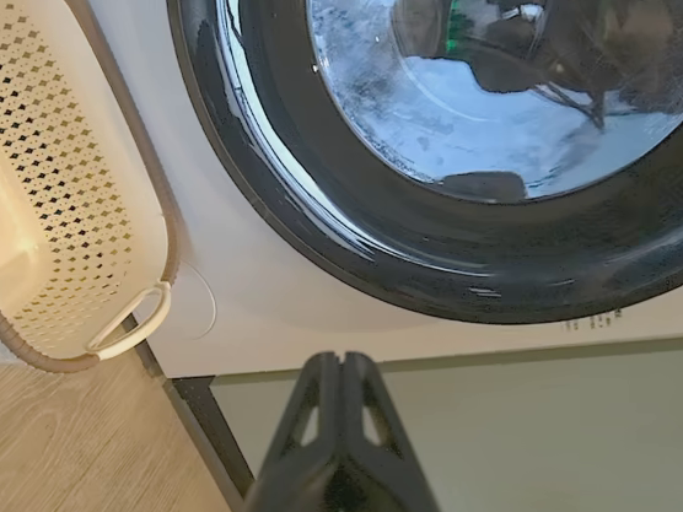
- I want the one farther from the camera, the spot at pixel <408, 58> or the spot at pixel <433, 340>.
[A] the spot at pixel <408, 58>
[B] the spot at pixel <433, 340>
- B
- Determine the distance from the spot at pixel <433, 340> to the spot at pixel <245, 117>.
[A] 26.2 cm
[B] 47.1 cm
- A
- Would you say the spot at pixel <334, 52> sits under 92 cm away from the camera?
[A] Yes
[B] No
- A
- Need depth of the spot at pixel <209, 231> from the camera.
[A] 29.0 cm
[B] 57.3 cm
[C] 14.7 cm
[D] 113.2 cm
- B
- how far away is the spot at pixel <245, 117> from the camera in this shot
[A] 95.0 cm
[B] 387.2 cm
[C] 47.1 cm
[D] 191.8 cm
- C
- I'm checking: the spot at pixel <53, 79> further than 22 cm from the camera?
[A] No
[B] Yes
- B
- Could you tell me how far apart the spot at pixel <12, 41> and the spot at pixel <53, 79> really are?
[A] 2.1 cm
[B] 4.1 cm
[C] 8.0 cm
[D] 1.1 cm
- B
